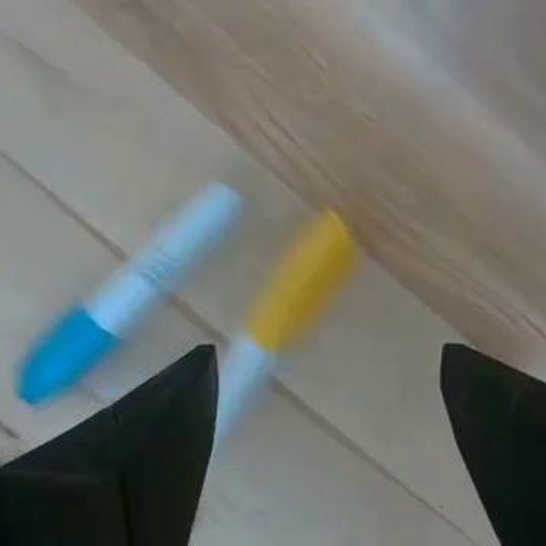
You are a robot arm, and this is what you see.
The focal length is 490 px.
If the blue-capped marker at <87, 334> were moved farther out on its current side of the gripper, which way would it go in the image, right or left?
left
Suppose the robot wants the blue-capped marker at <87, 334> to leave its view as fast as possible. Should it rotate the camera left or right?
right
